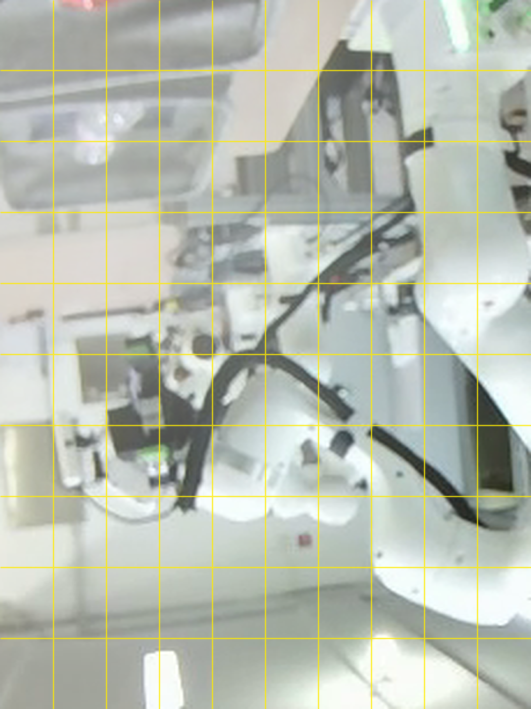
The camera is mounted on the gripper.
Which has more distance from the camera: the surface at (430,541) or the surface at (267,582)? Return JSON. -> {"answer": "surface at (267,582)"}
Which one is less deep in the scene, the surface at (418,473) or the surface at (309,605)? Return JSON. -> {"answer": "surface at (418,473)"}
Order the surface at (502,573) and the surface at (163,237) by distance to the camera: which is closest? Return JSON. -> {"answer": "surface at (502,573)"}
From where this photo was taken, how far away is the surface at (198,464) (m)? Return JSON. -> {"answer_m": 0.861}
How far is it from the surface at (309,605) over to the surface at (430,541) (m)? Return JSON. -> {"answer_m": 5.101}
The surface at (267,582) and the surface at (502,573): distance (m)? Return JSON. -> {"answer_m": 5.462}
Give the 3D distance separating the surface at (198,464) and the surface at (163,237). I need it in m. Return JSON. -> {"answer_m": 1.204}
